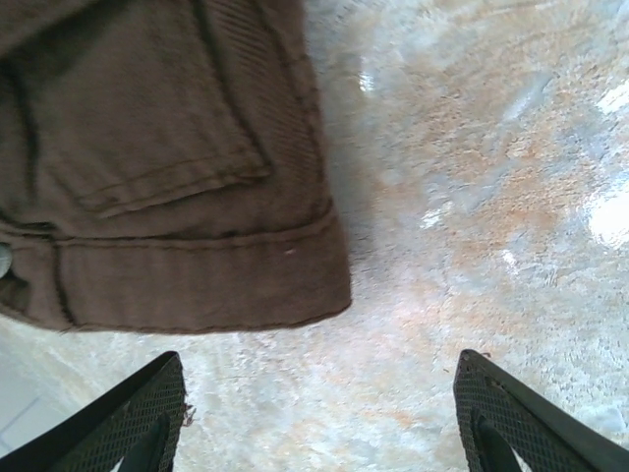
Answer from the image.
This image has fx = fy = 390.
- Report the depth value at the point at column 479, row 51. (in mm) Digits only.
= 86
- Has the point at column 323, row 167 got more than 74 mm of space between it and the camera?
= yes
- which one closer to camera, the point at column 414, row 331 or the point at column 174, row 89?
= point at column 174, row 89
